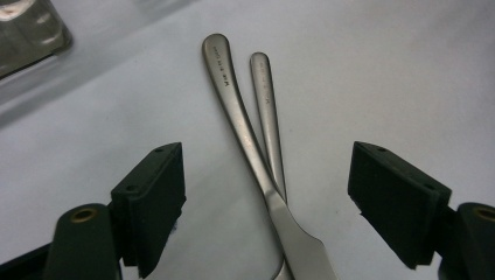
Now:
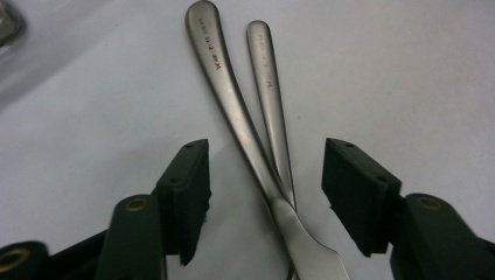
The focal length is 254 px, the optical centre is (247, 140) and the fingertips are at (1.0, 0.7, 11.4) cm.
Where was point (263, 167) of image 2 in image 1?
[261, 166]
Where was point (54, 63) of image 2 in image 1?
[91, 72]
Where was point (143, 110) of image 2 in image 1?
[161, 114]
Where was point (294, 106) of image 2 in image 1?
[287, 121]
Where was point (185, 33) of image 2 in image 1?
[200, 57]
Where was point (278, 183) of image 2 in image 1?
[272, 181]
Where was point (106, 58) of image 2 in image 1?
[135, 72]
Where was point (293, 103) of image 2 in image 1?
[286, 118]
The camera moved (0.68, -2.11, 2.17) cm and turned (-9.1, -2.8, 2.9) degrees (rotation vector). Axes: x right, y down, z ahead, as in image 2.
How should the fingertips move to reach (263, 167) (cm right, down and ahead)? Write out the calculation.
In image 1: (261, 166)
Lens distortion: small
Without the rotation = (261, 166) rotated by (9.1, 2.8, -2.9) degrees = (274, 125)
Parallax in y = 125 - 167 = -42 px
Pixels from centre = 125 - 140 = -15 px
Depth = (focal length * move down - pixels from centre * move ahead) / parallax = (254 * (-2.11) - (-15) * 2.17) / (-42) = (-535.94 - (-32.55)) / (-42) = -503.39 / (-42) = 12.0 cm
Right of the camera = (x - centre x) * depth / focal length = (263 - 247) * 12.0 / 254 = 0.8 cm
Down from the camera = (y - centre y) * depth / focal length = (167 - 140) * 12.0 / 254 = 1.3 cm
Offset = (right, down, depth) - fingertips = (0.8, 1.3, 12.0) - (1.0, 0.7, 11.4) = (-0.2, 0.6, 0.6) cm
If I closed now, would that point be between the fingertips? yes
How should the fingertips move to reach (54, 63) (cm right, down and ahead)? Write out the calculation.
In image 1: (91, 72)
Lens distortion: small
Without the rotation = (91, 72) rotated by (9.1, 2.8, -2.9) degrees = (95, 37)
Parallax in x = 95 - 54 = 41 px
Pixels from centre = 95 - 247 = -152 px
Depth = (focal length * move right - pixels from centre * move ahead) / parallax = (254 * 0.68 - (-152) * 2.17) / 41 = (172.72 - (-329.84)) / 41 = 502.56 / 41 = 12.3 cm
Right of the camera: about -9.5 cm
Down from the camera: about -3.8 cm
Offset = (right, down, depth) - fingertips = (-9.5, -3.8, 12.3) - (1.0, 0.7, 11.4) = (-10.5, -4.5, 0.9) cm
If I closed now, would that point be between the fingertips? no
